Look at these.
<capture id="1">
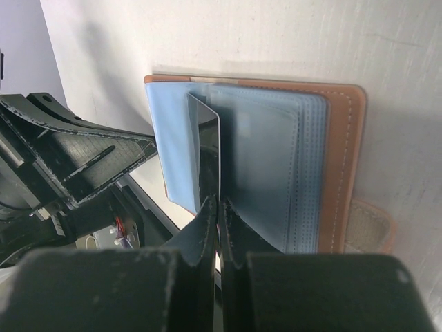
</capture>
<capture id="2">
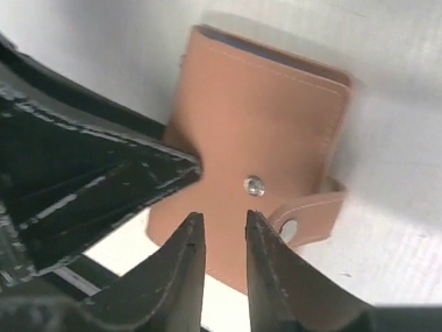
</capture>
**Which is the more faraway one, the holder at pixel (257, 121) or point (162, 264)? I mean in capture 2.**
The holder at pixel (257, 121) is deeper.

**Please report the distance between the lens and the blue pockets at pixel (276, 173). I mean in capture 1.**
It's 4.7 inches away.

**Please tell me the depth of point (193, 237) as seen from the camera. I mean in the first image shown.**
Maybe 3.5 inches.

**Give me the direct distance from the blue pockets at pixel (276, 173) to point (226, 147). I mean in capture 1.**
Roughly 1.4 inches in a straight line.

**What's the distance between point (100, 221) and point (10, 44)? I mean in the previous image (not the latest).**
It comes to 15.5 inches.

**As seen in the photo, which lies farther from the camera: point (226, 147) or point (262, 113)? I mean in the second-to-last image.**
I think point (226, 147).

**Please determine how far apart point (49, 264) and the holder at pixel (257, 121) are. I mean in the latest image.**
About 3.7 inches, straight-line.

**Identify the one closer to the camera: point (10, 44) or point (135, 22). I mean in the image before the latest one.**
Looks like point (135, 22).

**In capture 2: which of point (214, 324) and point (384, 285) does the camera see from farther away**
Point (214, 324) is the more distant one.

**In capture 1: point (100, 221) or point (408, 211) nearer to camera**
Point (408, 211) is closer to the camera.

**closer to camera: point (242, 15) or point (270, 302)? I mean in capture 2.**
It's point (270, 302).

